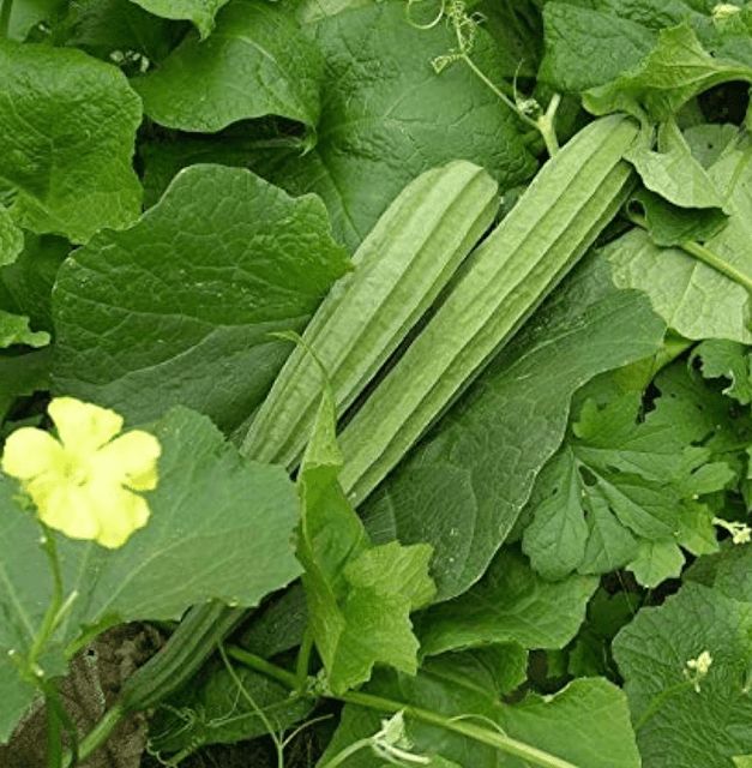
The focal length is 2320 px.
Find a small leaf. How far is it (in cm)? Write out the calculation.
Location: (353, 573)
Opposite edges: (326, 390), (370, 676)
Size in the image = sqrt((370 - 326)^2 + (676 - 390)^2) = 289 px
True size: about 13.2 cm
Distance from the camera = focal length * true size / size in the image = 2320 * 13.2 / 289 = 106.0 cm
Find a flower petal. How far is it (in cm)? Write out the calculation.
Location: (83, 424)
Opposite edges: (47, 411), (114, 435)
Size in the image = sqrt((114 - 47)^2 + (435 - 411)^2) = 71 px
True size: about 2.6 cm
Distance from the camera = focal length * true size / size in the image = 2320 * 2.6 / 71 = 85.0 cm
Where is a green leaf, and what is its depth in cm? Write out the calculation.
Location: (510, 429)
Opposite edges: (414, 541), (618, 292)
Size in the image = sqrt((618 - 414)^2 + (541 - 292)^2) = 322 px
True size: about 16.0 cm
Distance from the camera = focal length * true size / size in the image = 2320 * 16.0 / 322 = 115.3 cm
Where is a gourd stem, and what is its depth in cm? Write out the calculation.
Location: (98, 733)
Opposite edges: (66, 765), (121, 708)
Size in the image = sqrt((121 - 66)^2 + (765 - 708)^2) = 79 px
True size: about 3.8 cm
Distance from the camera = focal length * true size / size in the image = 2320 * 3.8 / 79 = 111.6 cm
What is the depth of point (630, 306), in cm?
117.0
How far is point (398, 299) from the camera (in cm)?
115.8
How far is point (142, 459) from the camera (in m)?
0.842
